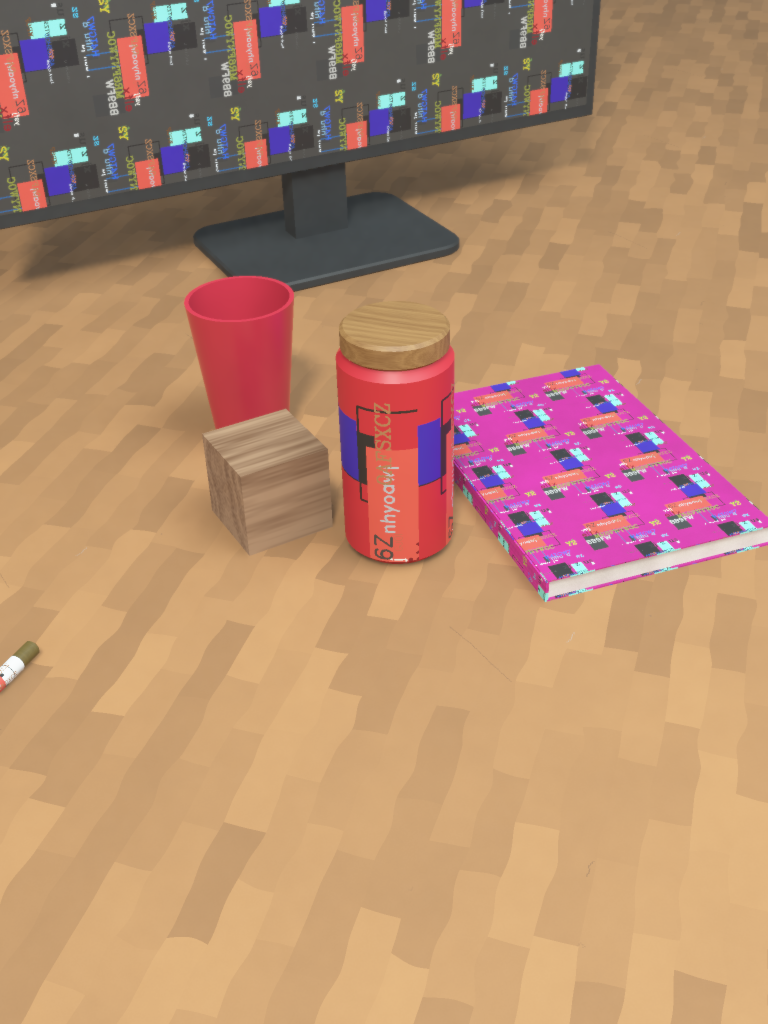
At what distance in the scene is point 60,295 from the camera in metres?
1.050

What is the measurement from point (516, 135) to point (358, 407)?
2.795 ft

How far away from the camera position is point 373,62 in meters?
1.054

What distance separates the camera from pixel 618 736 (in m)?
0.592

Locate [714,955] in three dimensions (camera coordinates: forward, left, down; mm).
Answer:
(489, -137, 184)

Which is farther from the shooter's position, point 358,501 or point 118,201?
point 118,201

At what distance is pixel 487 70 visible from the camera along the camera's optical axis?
3.648 ft

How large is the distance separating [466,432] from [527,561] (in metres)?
0.146

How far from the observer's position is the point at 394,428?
65.2 centimetres

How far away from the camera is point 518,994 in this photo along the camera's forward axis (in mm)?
476

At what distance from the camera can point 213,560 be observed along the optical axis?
2.366 ft

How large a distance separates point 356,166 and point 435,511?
73.4cm

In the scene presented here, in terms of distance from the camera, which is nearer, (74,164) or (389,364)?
(389,364)

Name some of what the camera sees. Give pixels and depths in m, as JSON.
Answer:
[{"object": "book", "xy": [592, 483], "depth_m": 0.753}, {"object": "cube", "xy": [268, 480], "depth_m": 0.703}]

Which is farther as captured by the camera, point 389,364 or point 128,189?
point 128,189

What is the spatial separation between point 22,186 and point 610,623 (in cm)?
61.5

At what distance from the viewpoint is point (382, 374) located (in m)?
0.638

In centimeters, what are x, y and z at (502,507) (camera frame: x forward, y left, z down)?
(73.4, -7.4, -0.3)
